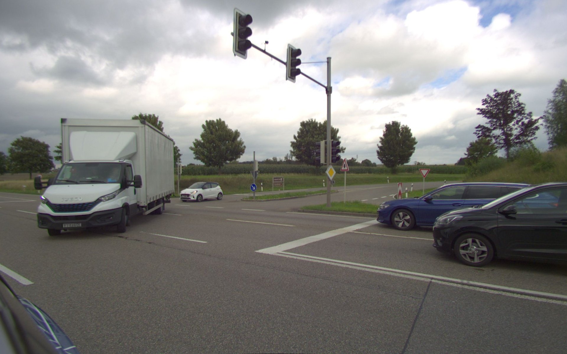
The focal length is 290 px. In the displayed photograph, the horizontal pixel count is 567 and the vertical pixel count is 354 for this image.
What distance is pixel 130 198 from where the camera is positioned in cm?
1032

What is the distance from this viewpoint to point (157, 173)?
12165 millimetres

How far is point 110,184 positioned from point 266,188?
105 ft

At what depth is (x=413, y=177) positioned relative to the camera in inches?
2145

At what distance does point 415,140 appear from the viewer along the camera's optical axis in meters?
58.8

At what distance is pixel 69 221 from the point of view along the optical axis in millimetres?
7972

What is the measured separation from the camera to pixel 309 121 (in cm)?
5400

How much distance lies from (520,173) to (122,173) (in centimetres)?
2722

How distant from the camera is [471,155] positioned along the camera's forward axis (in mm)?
63062

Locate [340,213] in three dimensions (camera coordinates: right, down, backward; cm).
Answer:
(282, 169, -1357)

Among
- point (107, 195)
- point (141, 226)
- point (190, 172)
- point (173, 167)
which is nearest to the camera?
point (107, 195)

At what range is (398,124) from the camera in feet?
195

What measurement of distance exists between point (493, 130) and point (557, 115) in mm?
9535

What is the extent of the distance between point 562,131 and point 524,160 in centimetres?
1648

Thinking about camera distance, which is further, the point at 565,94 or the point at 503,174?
the point at 565,94

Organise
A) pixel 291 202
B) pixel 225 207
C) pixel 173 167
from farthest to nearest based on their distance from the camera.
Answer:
pixel 291 202, pixel 225 207, pixel 173 167

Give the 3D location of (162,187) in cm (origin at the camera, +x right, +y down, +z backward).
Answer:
(-516, 50, -1305)

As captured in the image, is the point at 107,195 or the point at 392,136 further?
the point at 392,136

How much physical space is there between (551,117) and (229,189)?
38.8 metres

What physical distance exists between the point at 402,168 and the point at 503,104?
152 ft

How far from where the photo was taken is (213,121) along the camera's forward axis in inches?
1944

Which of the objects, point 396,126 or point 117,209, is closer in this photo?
point 117,209

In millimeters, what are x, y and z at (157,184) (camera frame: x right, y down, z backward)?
(-5005, 336, -12091)
